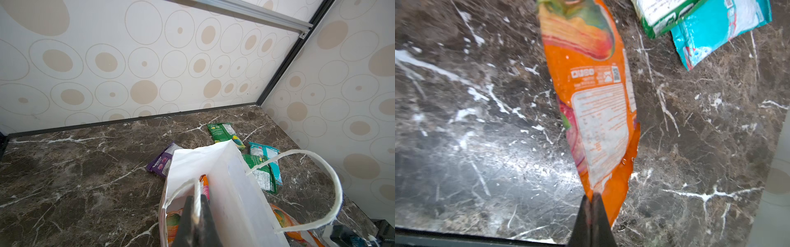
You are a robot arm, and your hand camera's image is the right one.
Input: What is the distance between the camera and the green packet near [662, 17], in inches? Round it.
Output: The green packet near [662, 17] sits about 6 in away.
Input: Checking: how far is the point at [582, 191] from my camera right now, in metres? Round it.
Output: Roughly 0.19 m.
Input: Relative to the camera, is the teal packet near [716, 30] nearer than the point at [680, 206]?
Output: Yep
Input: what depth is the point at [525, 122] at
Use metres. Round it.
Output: I'd say 0.16 m.
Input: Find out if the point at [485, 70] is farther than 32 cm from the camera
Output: Nope
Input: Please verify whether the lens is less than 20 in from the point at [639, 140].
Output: Yep
